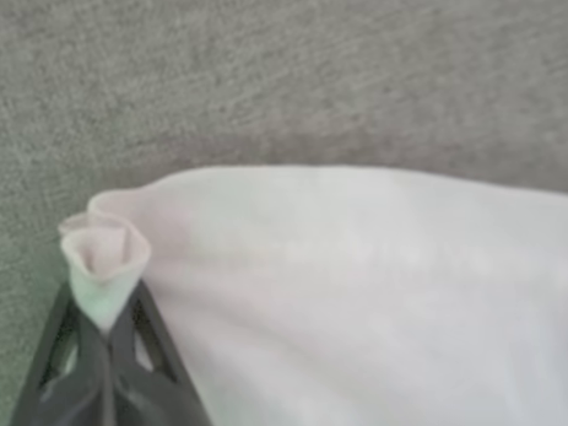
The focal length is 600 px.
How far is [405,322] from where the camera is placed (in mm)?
124

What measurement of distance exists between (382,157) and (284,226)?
0.094 ft

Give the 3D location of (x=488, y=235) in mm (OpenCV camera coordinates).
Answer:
(37, 4, 130)

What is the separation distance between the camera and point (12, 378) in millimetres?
109

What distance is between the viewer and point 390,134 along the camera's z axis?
132mm

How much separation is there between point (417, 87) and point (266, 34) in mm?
33

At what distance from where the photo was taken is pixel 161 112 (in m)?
0.118

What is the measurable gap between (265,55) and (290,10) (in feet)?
0.035

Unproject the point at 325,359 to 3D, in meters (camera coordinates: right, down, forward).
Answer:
(0.007, 0.026, 0.116)

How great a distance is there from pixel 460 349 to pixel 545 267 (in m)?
0.023

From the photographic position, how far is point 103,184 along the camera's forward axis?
114 millimetres

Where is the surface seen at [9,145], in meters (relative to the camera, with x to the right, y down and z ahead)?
(-0.052, -0.013, 0.109)

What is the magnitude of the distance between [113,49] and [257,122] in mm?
32

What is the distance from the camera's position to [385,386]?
122 millimetres

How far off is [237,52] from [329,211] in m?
0.036

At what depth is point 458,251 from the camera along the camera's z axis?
5.02 inches

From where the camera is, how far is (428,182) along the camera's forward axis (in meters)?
0.127

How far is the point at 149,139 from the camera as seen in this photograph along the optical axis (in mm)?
117
